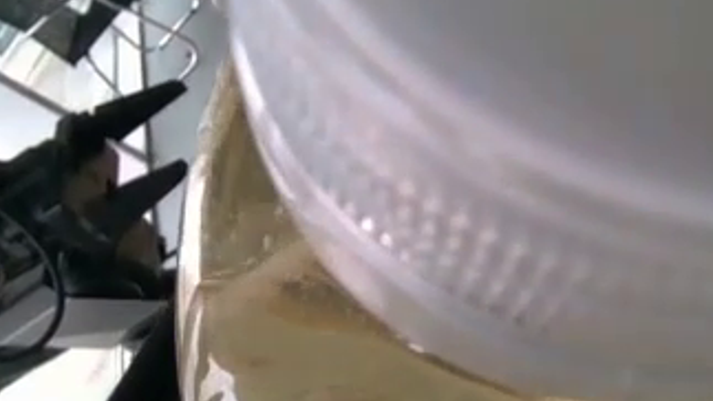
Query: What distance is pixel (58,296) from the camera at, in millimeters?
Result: 549 millimeters
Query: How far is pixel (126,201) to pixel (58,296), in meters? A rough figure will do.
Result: 0.09 meters
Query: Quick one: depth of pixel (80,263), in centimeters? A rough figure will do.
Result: 56 centimeters
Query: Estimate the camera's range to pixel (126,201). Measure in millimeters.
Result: 558 millimeters
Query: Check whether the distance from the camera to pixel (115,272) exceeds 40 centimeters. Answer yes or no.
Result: yes
